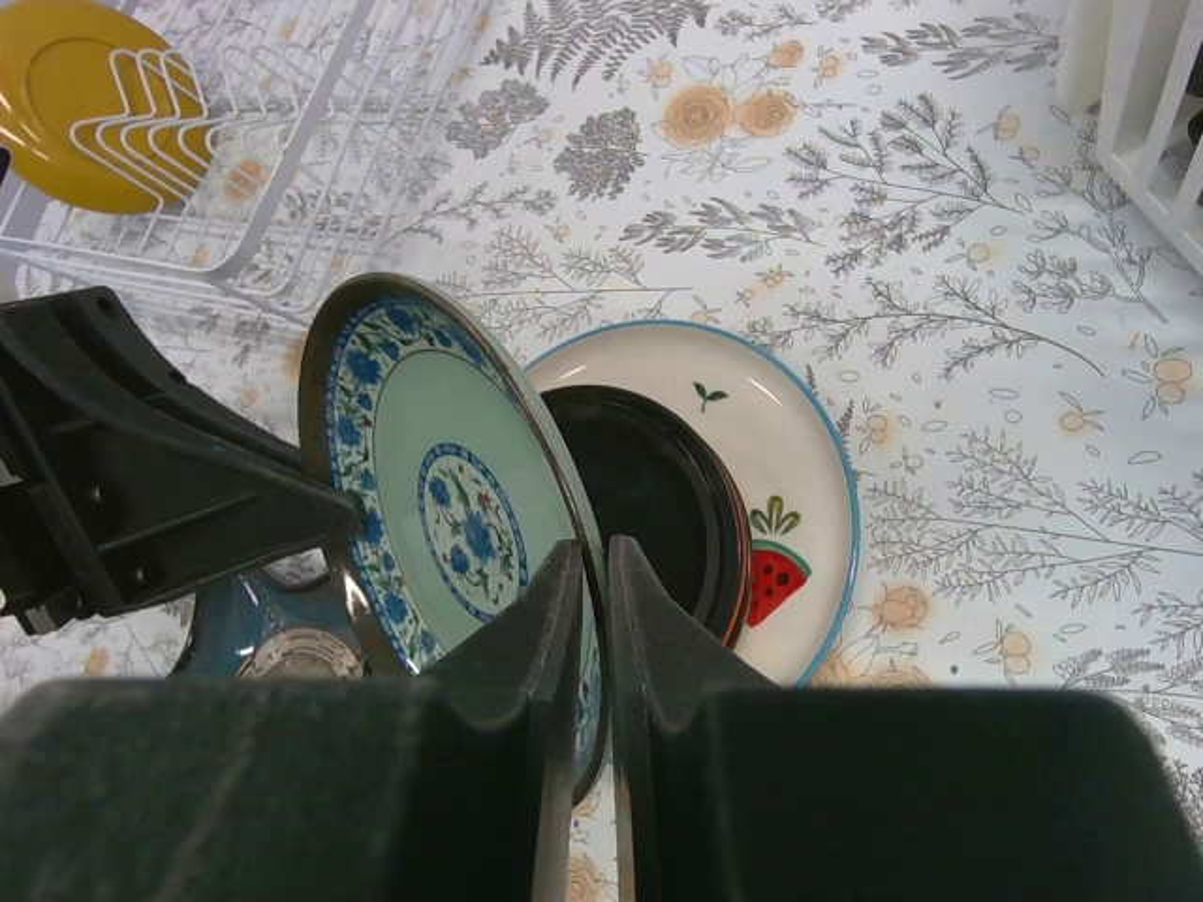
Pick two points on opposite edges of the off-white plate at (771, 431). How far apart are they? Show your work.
Real span ≈ 17.0 cm
Edges: (624, 325), (843, 614)
Span in the image = √((843 - 624)² + (614 - 325)²) = 363 px
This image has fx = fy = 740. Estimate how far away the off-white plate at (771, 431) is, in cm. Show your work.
Depth = focal length · real span / span in the image = 740 · 17.0 / 363 = 34.7 cm
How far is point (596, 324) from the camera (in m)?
0.410
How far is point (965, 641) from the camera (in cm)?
30.4
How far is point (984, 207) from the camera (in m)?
0.346
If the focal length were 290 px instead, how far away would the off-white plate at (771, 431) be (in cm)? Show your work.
Depth = focal length · real span / span in the image = 290 · 17.0 / 363 = 13.6 cm
